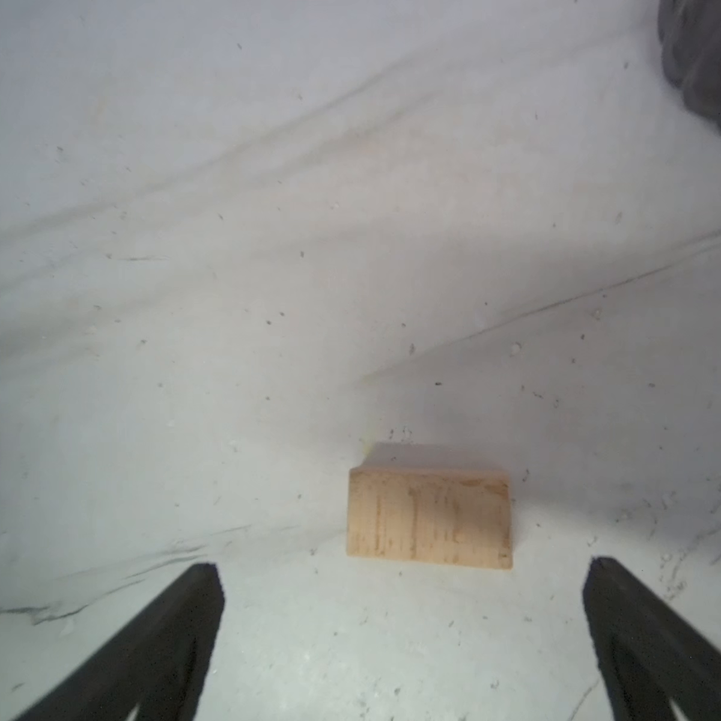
### The rectangular block — real length?
59 mm

### How far back from the lens is the rectangular block?
144 mm

